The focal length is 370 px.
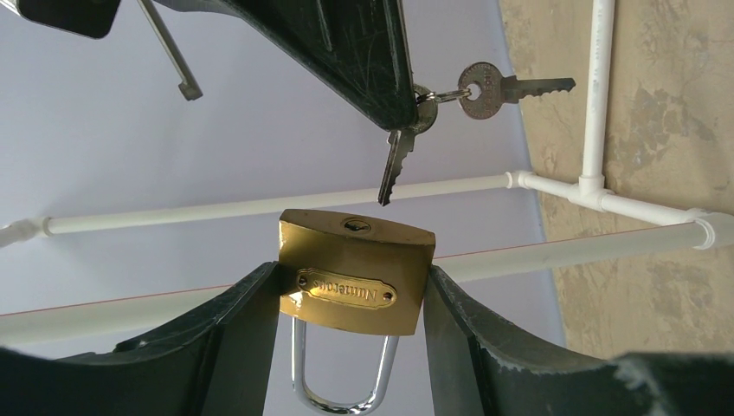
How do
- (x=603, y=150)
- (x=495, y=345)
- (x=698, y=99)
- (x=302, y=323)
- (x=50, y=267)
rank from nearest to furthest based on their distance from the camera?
(x=495, y=345) < (x=302, y=323) < (x=698, y=99) < (x=603, y=150) < (x=50, y=267)

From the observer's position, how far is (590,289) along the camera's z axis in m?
0.615

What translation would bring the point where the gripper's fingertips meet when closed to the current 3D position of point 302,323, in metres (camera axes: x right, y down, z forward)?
(-0.022, 0.023, 0.009)

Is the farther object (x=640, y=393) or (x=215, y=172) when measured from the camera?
(x=215, y=172)

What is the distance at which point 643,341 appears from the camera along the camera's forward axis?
20.58 inches

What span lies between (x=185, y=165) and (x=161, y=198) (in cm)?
7.2

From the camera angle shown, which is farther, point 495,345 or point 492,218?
point 492,218

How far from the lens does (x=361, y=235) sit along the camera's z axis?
12.9 cm

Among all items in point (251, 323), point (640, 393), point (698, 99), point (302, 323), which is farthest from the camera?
point (698, 99)

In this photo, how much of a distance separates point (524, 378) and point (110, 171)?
763mm

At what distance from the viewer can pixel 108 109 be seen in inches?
25.47

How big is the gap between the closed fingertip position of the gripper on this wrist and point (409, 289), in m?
0.027

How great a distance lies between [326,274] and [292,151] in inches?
23.48

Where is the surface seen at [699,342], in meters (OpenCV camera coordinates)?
(0.394, 0.158, 0.443)

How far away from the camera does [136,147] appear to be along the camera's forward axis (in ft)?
2.129

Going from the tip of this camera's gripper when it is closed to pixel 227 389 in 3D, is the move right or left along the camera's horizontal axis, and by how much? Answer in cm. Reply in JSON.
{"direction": "left", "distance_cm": 2.5}

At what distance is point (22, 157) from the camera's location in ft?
2.029

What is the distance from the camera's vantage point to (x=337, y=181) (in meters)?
0.706

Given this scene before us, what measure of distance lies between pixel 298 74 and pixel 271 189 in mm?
228

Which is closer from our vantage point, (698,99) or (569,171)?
(698,99)

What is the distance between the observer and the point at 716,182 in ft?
1.316

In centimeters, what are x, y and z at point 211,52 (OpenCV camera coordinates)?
(-30.2, -29.7, 69.1)

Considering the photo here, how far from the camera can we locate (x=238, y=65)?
2.287 ft

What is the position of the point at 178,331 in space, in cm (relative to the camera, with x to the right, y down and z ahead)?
(-4.2, 2.6, 8.0)

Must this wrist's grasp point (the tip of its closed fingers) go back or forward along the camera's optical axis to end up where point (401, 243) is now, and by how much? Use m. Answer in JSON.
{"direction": "back", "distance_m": 0.021}

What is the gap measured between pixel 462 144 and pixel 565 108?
0.198 m

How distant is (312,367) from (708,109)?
2.230 feet
